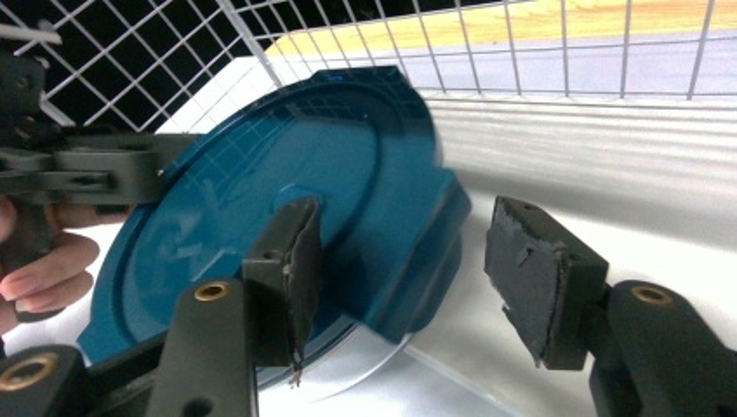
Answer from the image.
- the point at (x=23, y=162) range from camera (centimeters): 16
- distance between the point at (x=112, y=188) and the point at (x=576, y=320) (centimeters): 18
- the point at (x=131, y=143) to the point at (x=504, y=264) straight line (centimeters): 22
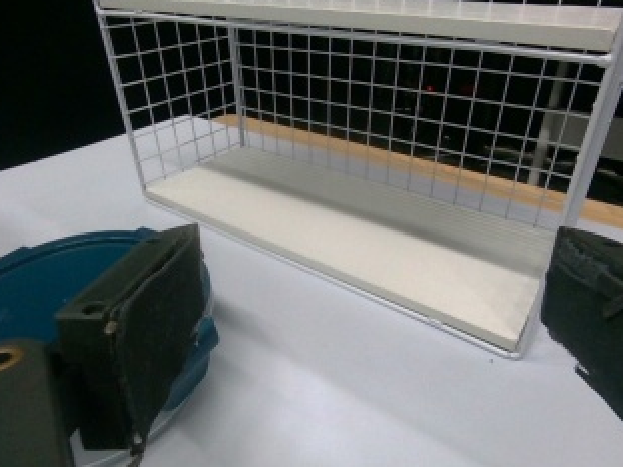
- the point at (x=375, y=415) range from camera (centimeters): 25
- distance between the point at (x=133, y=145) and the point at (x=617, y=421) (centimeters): 47
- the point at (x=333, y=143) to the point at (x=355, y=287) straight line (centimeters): 31
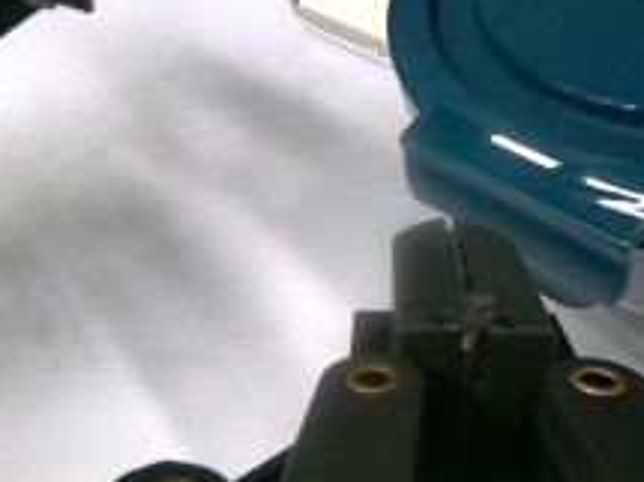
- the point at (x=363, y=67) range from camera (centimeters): 28
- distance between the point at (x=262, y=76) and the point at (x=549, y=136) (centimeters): 20
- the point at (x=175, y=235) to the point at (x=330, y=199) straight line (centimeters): 7
